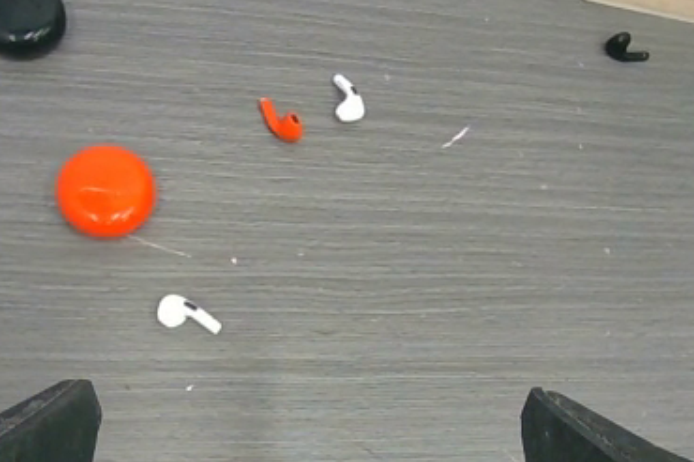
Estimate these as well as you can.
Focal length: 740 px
Q: How far must I push the gripper forward so the fingertips line up with the white earbud near (186,314)?
A: 6.0 inches.
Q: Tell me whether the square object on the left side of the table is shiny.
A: The object on the left is shiny, but it is round rather than square.
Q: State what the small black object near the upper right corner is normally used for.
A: Listening to audio
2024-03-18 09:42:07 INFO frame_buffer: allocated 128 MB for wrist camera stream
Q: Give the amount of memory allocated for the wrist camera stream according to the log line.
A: 128 MB
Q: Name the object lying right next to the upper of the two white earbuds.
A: An orange-red earbud lies right next to the upper white earbud.
